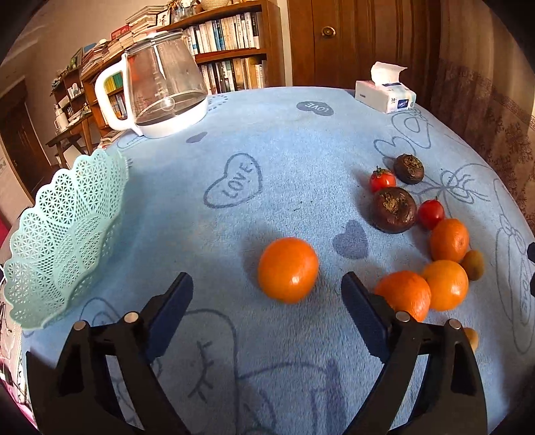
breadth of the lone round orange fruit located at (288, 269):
0.037m
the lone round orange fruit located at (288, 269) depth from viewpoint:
0.111m
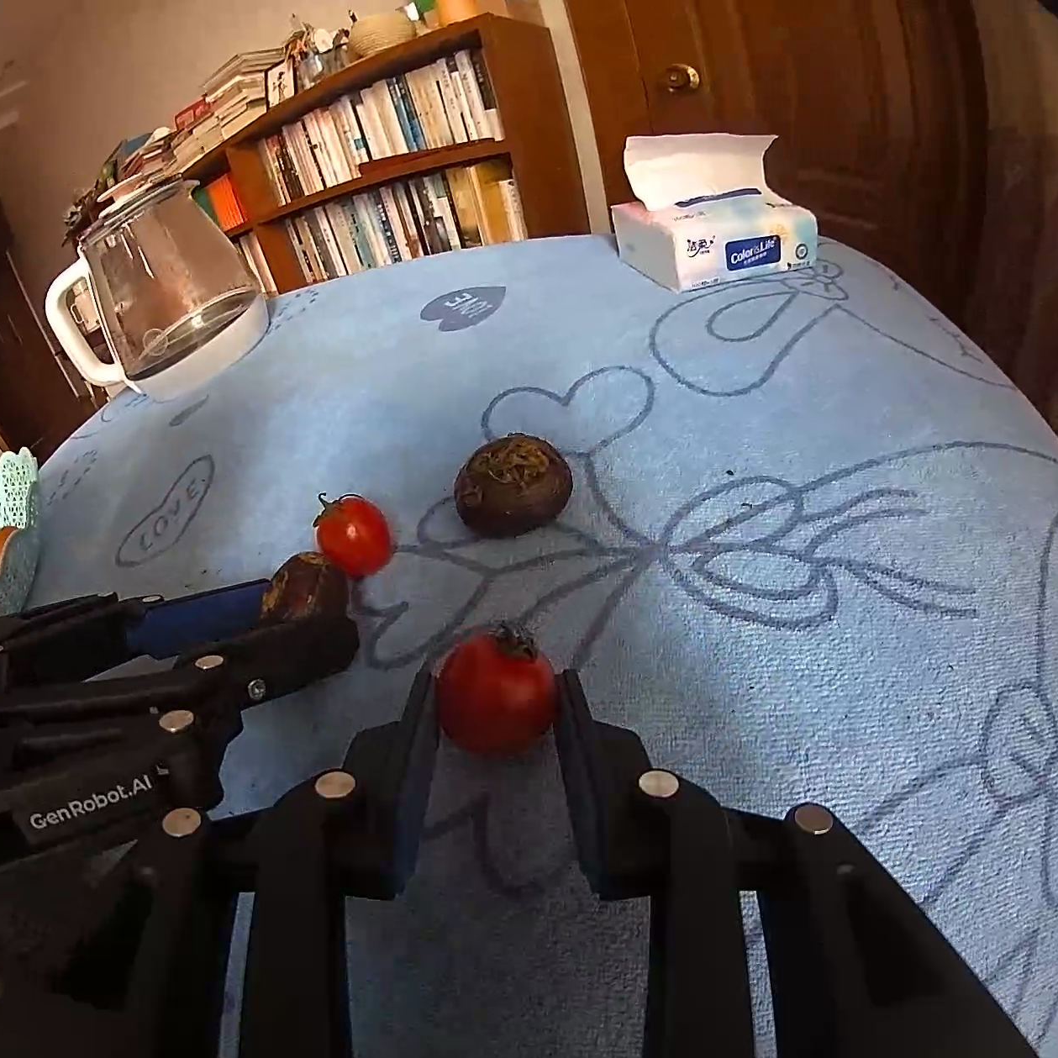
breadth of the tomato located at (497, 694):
0.027m
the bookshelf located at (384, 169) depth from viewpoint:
0.860m
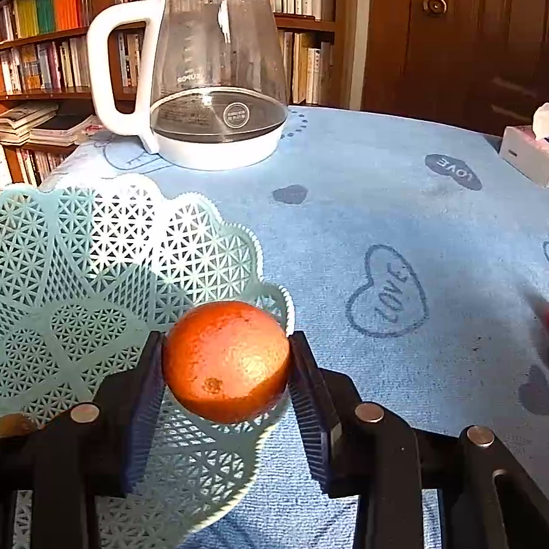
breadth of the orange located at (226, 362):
0.037m
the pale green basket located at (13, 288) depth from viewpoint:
0.207m
